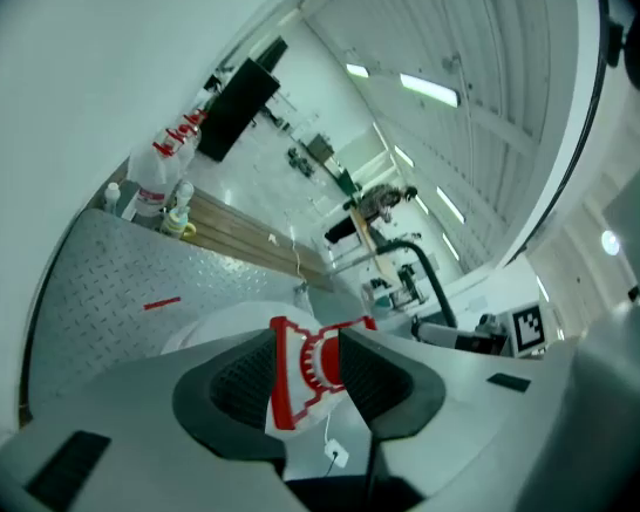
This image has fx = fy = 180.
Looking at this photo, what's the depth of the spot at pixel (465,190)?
3.23 m
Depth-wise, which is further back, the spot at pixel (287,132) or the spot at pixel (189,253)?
the spot at pixel (287,132)
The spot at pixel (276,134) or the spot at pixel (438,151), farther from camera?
the spot at pixel (276,134)
